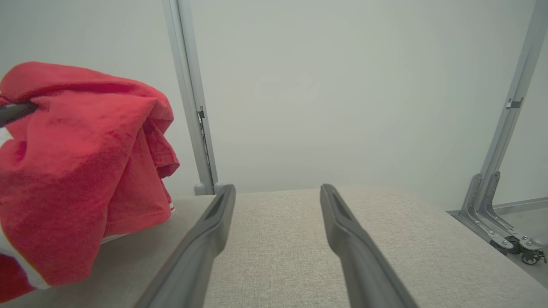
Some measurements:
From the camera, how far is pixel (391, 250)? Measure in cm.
~26.3 centimeters

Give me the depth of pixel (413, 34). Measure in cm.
~58.8 centimeters

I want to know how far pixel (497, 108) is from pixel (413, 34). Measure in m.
~0.403 meters

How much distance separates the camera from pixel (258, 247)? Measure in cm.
~27.1 centimeters

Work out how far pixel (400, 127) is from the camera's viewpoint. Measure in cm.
~69.5 centimeters

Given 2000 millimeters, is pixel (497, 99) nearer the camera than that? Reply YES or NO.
YES

